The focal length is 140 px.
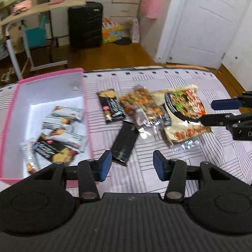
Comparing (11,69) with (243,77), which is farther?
(243,77)

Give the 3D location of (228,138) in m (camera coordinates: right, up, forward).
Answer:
(0.344, -0.048, 0.400)

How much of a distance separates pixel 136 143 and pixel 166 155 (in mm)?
84

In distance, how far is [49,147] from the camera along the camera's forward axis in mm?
329

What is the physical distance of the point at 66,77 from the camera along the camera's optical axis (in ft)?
1.222

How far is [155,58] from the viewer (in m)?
1.359

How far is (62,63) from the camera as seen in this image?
1.164 metres

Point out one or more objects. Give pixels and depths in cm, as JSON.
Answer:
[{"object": "striped bedspread", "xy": [197, 159], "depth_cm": 36.2}, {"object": "pink box", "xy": [9, 120], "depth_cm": 26.8}]

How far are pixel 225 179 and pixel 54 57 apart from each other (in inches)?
64.81

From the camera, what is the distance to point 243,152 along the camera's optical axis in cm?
37.7

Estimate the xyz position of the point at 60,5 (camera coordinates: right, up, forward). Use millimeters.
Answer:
(-386, 687, 552)

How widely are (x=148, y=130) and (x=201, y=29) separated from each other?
1406 mm

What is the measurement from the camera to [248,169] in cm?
34.4

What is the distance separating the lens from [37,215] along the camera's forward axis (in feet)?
0.140

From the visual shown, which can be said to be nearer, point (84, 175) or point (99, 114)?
point (84, 175)

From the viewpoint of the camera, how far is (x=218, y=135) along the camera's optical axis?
16.06 inches

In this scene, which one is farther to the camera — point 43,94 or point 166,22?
point 166,22

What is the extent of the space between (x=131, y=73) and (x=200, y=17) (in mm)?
1157
